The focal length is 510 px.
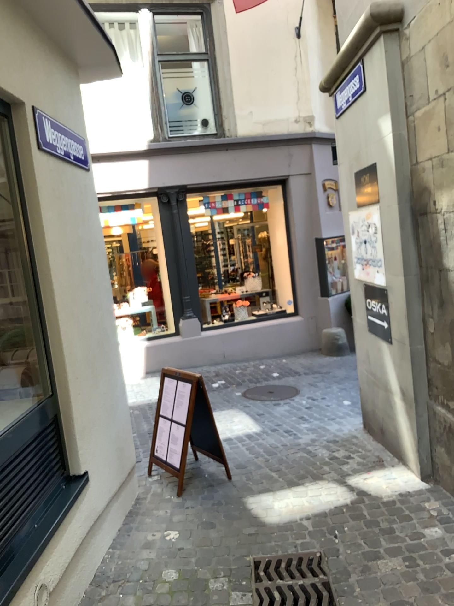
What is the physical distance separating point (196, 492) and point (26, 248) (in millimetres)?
2064

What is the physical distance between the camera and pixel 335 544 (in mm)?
2746

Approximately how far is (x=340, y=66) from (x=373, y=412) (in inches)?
108

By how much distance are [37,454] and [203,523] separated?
1.27 metres

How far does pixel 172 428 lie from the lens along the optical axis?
3.88m

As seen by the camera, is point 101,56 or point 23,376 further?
point 101,56

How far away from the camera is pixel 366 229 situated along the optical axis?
3.83 m

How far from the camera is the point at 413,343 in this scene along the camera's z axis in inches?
132

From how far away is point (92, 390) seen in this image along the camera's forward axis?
2.96 meters

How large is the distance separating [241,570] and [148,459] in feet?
4.93

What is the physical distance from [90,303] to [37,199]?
2.74ft

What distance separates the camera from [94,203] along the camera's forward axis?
348cm

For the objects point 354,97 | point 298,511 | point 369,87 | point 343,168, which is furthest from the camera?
point 343,168

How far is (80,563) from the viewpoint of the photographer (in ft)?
8.13

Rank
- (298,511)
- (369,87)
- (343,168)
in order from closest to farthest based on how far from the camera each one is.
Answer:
1. (298,511)
2. (369,87)
3. (343,168)

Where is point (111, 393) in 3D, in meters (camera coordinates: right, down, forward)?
(-0.77, 0.61, 3.37)

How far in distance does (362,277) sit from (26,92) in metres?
2.66

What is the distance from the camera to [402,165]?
10.2 feet

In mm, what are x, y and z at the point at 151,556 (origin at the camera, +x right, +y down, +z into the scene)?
(-421, 1400, 2789)

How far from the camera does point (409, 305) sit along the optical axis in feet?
10.8

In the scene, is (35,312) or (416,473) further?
(416,473)

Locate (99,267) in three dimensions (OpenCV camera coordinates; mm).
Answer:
(-852, -223, 3365)

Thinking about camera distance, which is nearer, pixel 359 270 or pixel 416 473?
pixel 416 473
